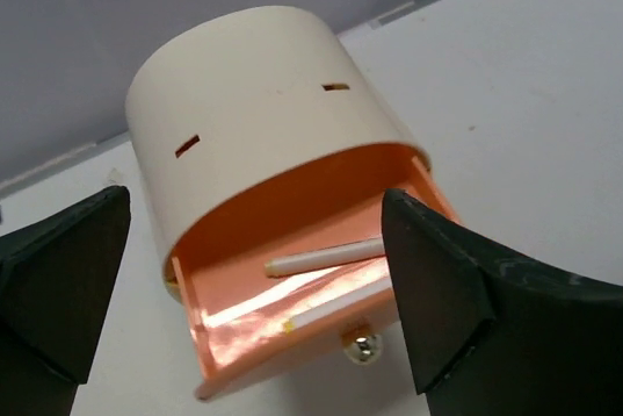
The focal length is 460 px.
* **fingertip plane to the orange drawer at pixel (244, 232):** 8.2 cm
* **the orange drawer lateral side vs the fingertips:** left
